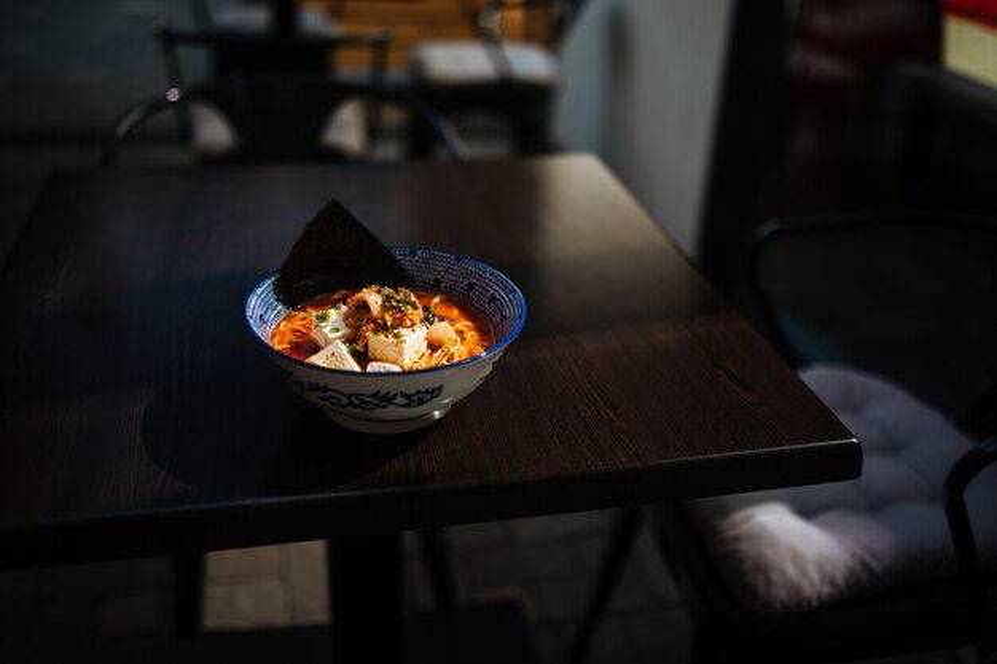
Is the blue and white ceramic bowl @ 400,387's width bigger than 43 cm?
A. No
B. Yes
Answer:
A
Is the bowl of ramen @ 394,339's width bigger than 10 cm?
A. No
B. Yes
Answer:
B
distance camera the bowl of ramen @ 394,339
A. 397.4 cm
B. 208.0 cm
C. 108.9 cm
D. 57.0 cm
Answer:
C
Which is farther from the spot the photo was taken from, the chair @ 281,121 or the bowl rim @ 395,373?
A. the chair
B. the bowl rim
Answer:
A
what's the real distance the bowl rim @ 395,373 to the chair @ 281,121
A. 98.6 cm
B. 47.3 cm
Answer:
A
